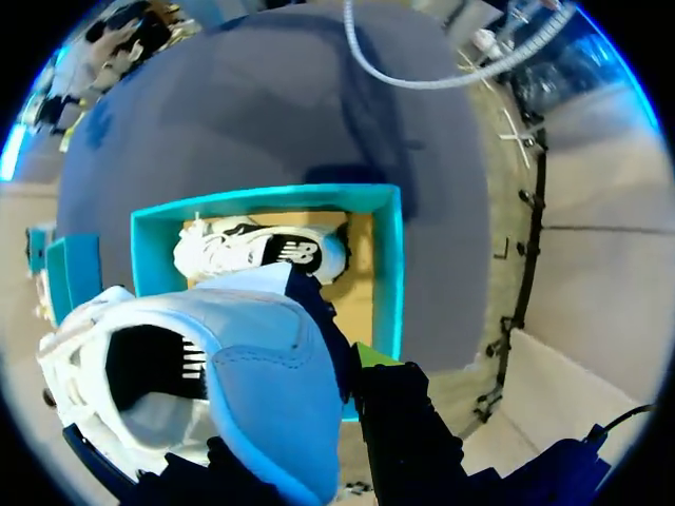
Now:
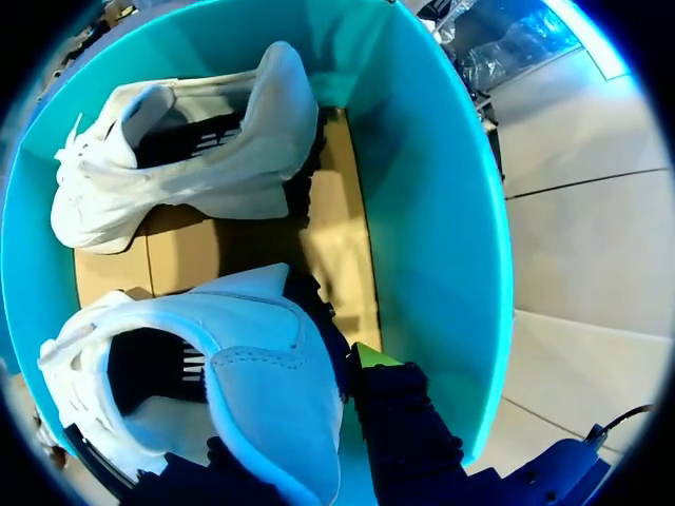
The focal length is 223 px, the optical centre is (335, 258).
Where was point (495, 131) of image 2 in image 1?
[543, 156]
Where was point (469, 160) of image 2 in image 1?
[395, 307]
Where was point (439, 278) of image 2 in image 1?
[386, 336]
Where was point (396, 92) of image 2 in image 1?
[387, 246]
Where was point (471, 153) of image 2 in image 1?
[395, 305]
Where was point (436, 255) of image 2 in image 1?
[386, 327]
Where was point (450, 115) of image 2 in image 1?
[395, 285]
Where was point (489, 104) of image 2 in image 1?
[543, 128]
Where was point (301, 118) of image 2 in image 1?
[336, 273]
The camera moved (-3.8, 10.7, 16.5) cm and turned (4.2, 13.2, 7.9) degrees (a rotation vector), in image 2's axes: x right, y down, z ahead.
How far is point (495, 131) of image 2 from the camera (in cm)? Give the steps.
Match in image 1: (543, 156)
Lens distortion: too large to triangulate
Depth ≈ 116.2 cm
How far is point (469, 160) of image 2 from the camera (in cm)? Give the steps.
Match in image 1: (395, 307)
Lens distortion: too large to triangulate
Depth ≈ 7.5 cm
